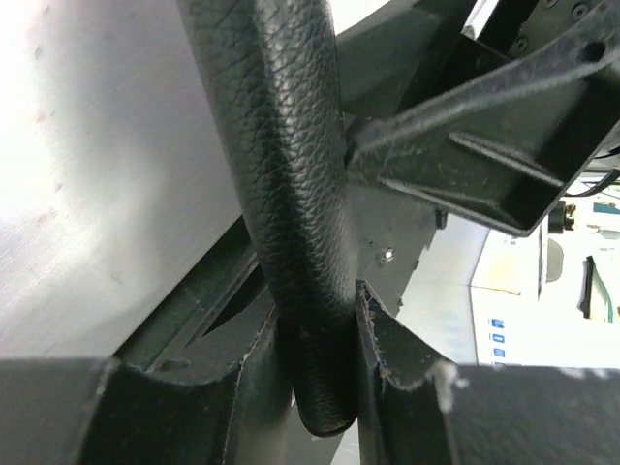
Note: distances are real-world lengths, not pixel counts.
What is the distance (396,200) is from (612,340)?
2.471 metres

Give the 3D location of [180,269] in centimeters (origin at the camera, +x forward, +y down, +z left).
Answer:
(15.9, 1.4, 4.8)

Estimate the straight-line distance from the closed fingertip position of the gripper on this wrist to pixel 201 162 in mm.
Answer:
66

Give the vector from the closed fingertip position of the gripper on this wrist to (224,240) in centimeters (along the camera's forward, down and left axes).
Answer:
(2.6, -1.5, 4.1)

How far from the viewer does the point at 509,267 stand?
52.6 centimetres

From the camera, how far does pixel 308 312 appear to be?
9.8 cm

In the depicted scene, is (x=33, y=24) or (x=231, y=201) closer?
(x=33, y=24)

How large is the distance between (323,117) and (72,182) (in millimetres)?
85

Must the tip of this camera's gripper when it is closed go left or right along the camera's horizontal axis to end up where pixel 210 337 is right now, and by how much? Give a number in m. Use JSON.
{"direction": "left", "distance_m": 0.026}

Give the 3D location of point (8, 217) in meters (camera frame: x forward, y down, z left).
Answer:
(0.113, -0.004, 0.078)

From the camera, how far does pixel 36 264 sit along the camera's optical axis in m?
0.119

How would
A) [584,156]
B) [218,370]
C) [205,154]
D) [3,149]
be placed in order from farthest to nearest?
1. [205,154]
2. [584,156]
3. [3,149]
4. [218,370]

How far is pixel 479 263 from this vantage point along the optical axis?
0.550 meters

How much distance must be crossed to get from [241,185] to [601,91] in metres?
0.125

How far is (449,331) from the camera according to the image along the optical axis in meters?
0.474

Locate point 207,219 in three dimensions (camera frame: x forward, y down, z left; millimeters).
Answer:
(168, -5, 40)

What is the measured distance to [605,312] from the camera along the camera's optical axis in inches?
86.20

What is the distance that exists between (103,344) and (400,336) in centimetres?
10.0

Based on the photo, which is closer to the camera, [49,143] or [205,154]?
[49,143]

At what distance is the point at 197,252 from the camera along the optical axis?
6.49 inches

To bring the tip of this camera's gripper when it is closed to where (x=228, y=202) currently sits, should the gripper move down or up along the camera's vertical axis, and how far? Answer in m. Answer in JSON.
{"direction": "up", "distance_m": 0.031}

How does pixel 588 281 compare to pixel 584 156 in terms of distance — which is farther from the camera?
pixel 588 281

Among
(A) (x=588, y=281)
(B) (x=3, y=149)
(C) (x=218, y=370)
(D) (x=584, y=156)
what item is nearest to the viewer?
(C) (x=218, y=370)

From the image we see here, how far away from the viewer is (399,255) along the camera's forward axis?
1.049 feet

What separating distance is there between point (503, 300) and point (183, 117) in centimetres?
47.0

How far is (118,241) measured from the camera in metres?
0.138
